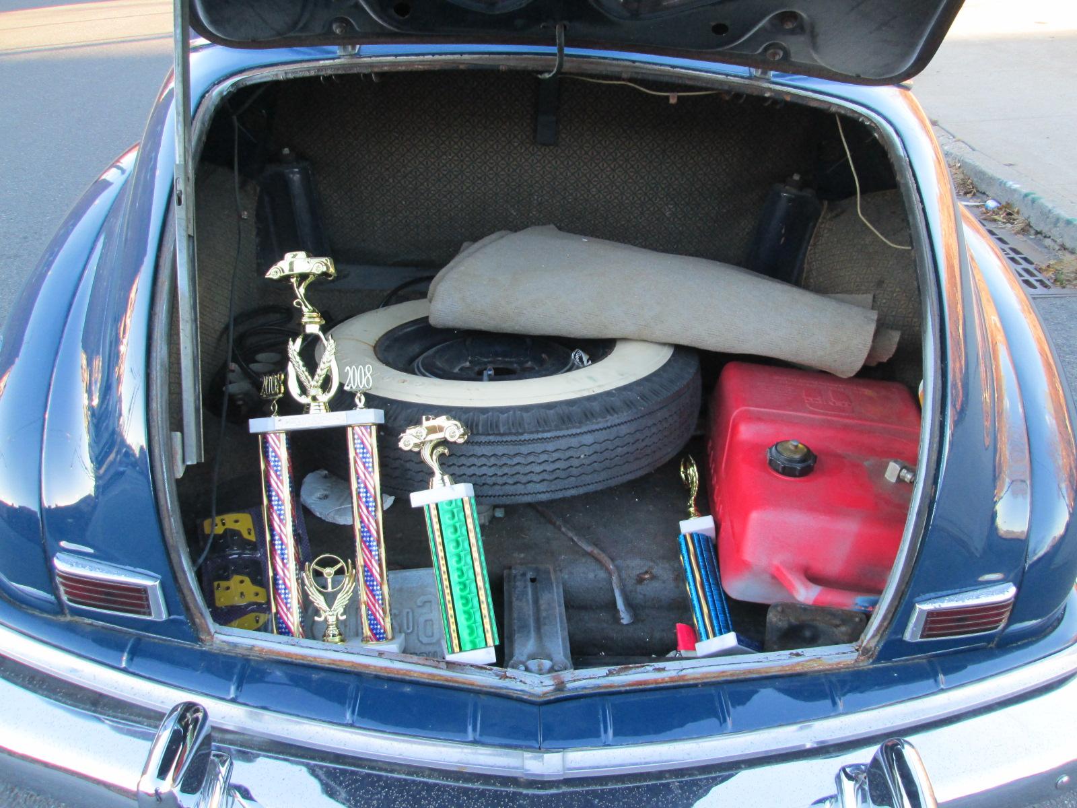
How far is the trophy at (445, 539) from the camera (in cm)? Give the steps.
Opposite edges: (429, 415), (467, 662)
True span: about 38.2 cm
Span in pixels = sqrt((467 - 429)^2 + (662 - 415)^2) = 250 px
Focal length: about 810 px
Depth = focal length * true span / span in pixels = 810 * 38.2 / 250 = 123.8 cm
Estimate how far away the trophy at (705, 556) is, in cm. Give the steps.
Opposite edges: (686, 455), (751, 653)
True span: about 35.8 cm
Span in pixels = sqrt((751 - 686)^2 + (653 - 455)^2) = 208 px
Depth = focal length * true span / span in pixels = 810 * 35.8 / 208 = 139.4 cm
